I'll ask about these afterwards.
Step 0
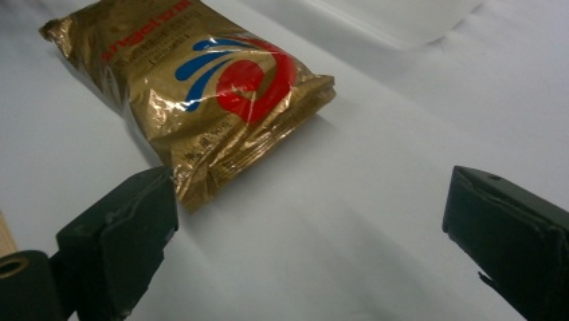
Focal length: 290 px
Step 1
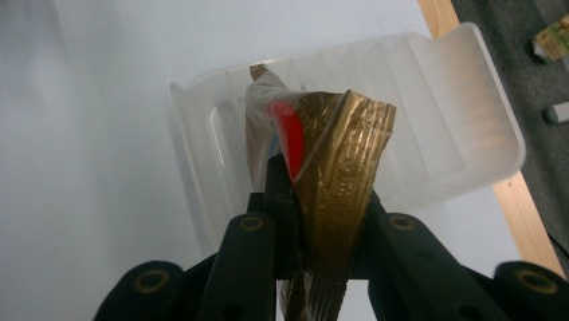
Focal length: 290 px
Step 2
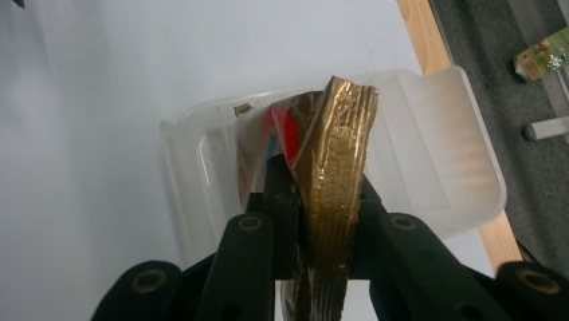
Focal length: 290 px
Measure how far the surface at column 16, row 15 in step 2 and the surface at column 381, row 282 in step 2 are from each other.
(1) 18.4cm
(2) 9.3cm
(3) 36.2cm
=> 3
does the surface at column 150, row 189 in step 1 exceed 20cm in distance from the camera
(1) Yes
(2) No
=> 1
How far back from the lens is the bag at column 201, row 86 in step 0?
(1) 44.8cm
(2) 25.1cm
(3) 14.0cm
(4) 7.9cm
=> 3
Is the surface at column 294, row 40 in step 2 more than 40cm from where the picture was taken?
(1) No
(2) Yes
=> 1
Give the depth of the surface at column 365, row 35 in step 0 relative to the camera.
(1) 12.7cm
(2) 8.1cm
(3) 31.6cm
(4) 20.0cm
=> 4
